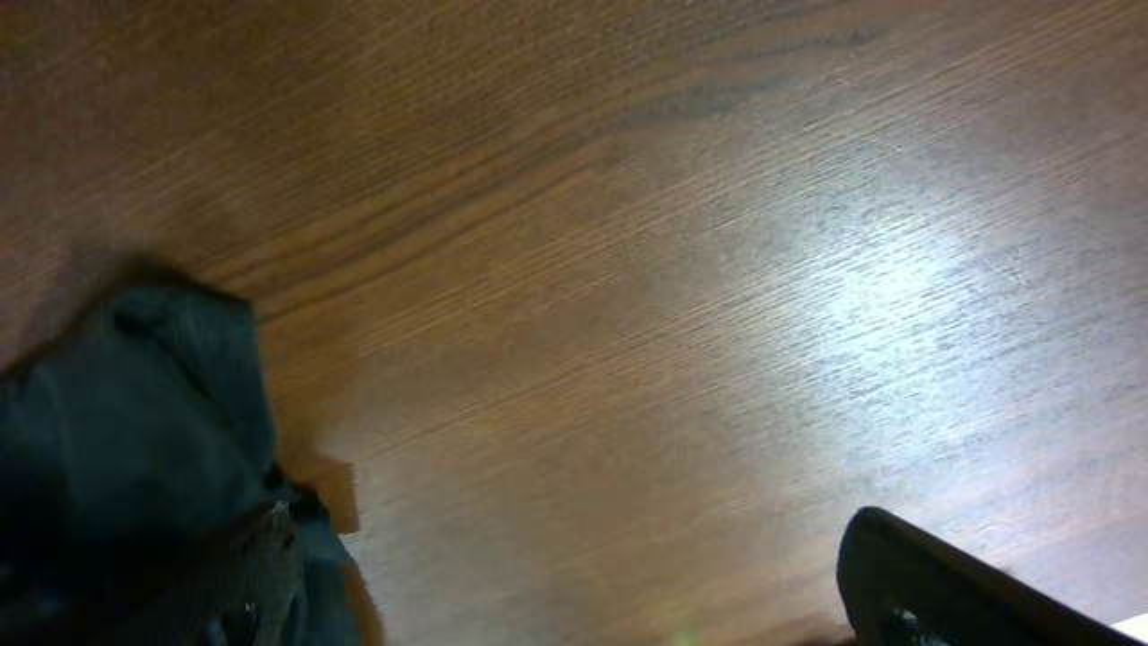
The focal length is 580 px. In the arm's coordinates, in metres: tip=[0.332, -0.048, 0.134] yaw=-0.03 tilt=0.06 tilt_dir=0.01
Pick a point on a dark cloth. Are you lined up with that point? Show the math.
Dark cloth: pixel (137, 424)
Going straight down, the gripper lands at: (547, 257)
Gap right in the picture ≈ -0.168 m
Gap up in the picture ≈ -0.067 m
Picture right, in the arm's axes = (cos(yaw), sin(yaw)) = (cos(-0.03), sin(-0.03)) = (1.000, -0.030)
Picture up, in the arm's axes = (-sin(yaw), cos(yaw)) = (0.030, 1.000)
Move = gap right × picture right + gap up × picture up = -0.168 × (1.000, -0.030) + (-0.067) × (0.030, 1.000) = (-0.170, -0.062) m
New position = tip + move = (0.332, -0.048) + (-0.170, -0.062) = (0.162, -0.110) m
Length of the move = √((-0.170)² + (-0.062)²) = 0.181 m
Lined up (within 0.02 m)? 0.181 ≥ 0.02, so no
